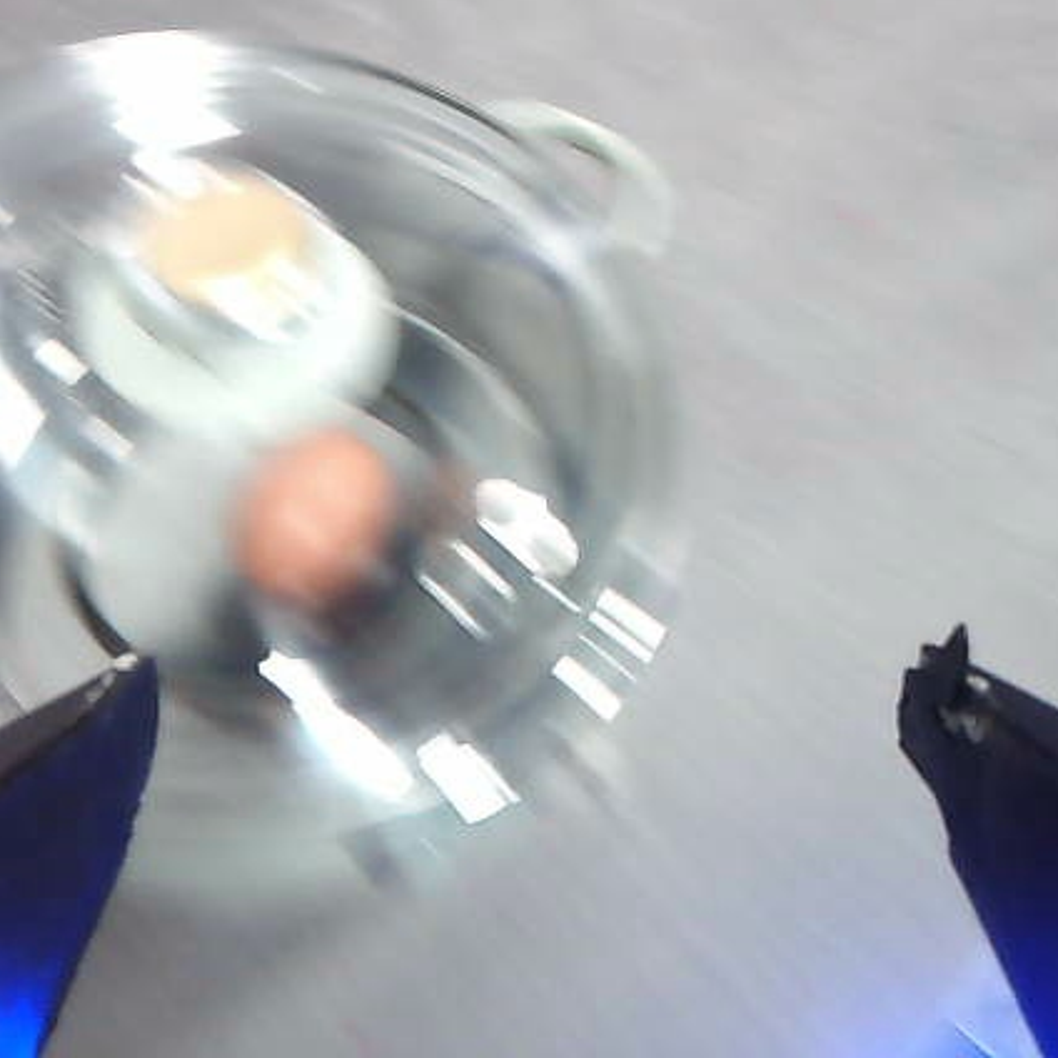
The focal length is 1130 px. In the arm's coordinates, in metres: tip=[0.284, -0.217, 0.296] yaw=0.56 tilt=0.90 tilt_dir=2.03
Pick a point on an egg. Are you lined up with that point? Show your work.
Egg: pixel (313, 515)
Spot straight below the gripper: (434, 981)
Error right in the image ~ -0.042 m
Error up in the image ~ 0.100 m
Image right, in the arm's axes = (cos(yaw), sin(yaw)) = (cos(0.56), sin(0.56)) = (0.847, 0.531)
Image up, in the arm's axes = (-sin(yaw), cos(yaw)) = (-0.531, 0.847)
Move = error right * image right + error up * image up = -0.042 * (0.847, 0.531) + 0.100 * (-0.531, 0.847) = (-0.089, 0.062) m
Target = tip + move = (0.284, -0.217) + (-0.089, 0.062) = (0.195, -0.155) m
Distance to move = sqrt((-0.089)**2 + 0.062**2) = 0.108 m
Lined up (within 0.02 m)? 0.108 >= 0.02, so no
